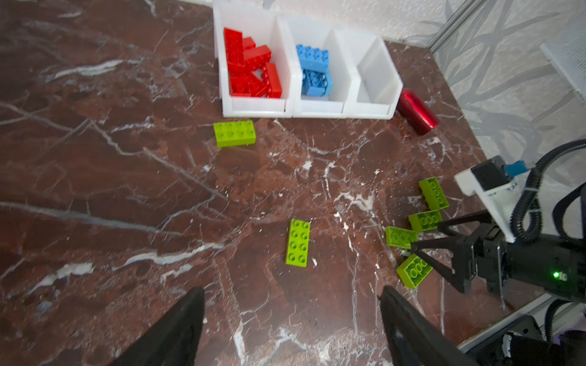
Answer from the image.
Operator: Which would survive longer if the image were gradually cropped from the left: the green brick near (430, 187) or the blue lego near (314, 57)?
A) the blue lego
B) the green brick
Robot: B
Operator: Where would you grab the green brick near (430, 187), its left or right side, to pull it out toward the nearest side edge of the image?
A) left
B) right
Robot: B
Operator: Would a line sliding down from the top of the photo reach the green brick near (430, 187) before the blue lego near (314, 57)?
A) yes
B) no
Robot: B
